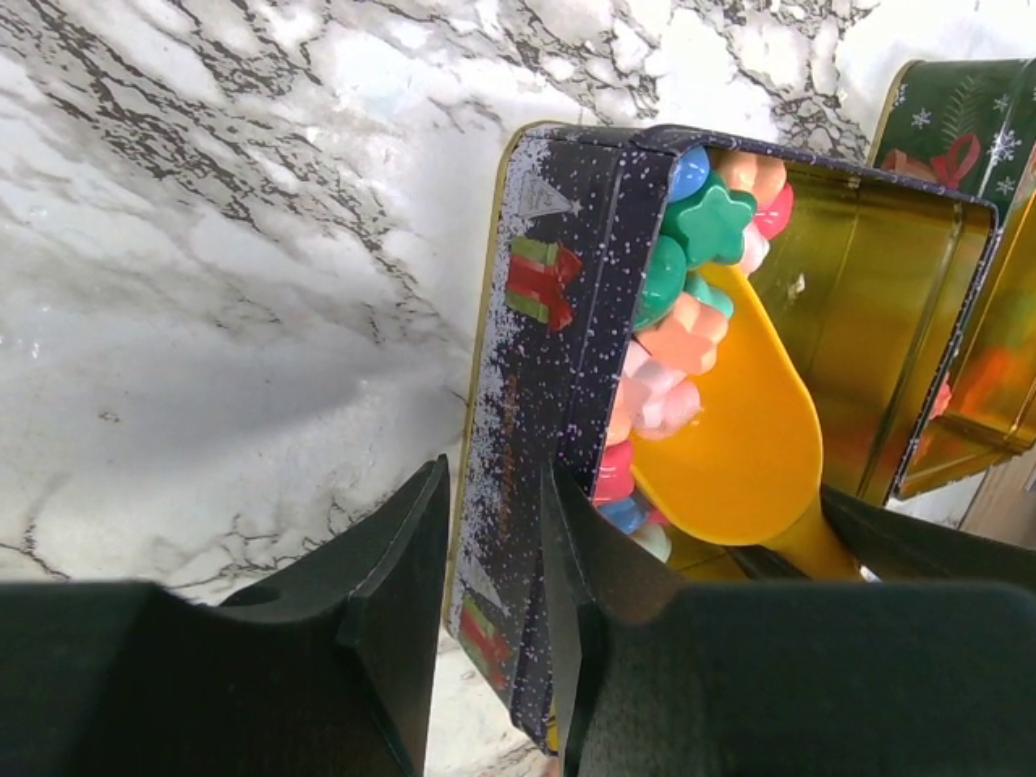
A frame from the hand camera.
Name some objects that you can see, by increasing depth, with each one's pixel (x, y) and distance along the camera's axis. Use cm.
1. blue bead: [690, 174], 14.6 cm
2. green star bead: [667, 266], 15.3 cm
3. green star bead: [708, 225], 15.5 cm
4. red bead: [615, 481], 17.1 cm
5. red bead: [771, 220], 17.7 cm
6. green metal tin: [965, 127], 22.7 cm

